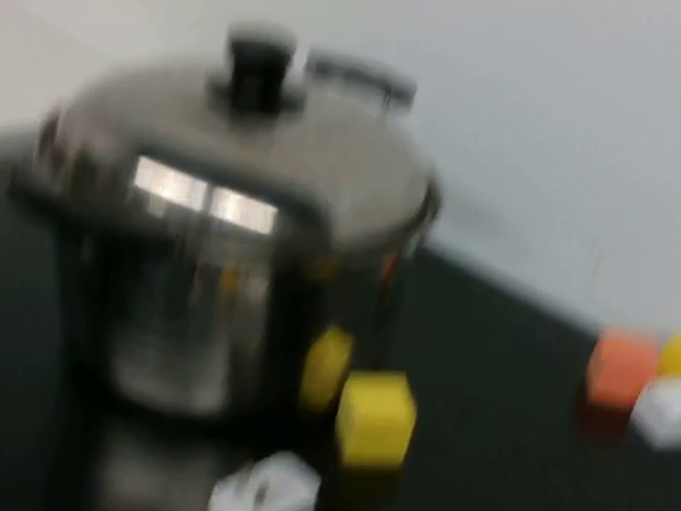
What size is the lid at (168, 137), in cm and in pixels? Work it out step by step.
Physical size ≈ 20.8 cm
Opposite edges: (39, 134), (408, 144)
Apparent size = √((408 - 39)² + (144 - 134)²) = 369 px
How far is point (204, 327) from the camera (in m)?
0.469
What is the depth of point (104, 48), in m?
0.960
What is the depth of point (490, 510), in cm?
50.7
